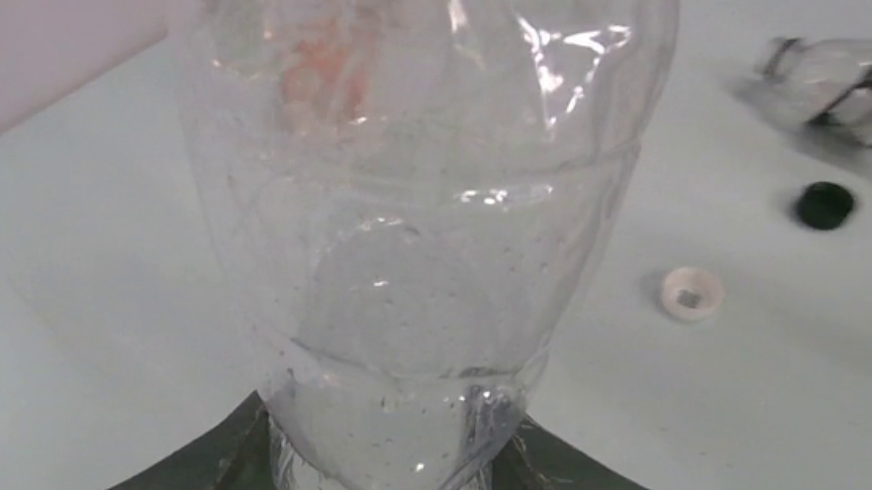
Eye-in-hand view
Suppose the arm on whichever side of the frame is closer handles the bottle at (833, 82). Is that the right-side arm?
yes
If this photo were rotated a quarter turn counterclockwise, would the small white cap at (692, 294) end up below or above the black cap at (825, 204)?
below
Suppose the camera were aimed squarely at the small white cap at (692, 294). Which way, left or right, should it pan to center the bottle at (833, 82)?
right
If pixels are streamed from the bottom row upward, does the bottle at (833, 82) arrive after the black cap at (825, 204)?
yes
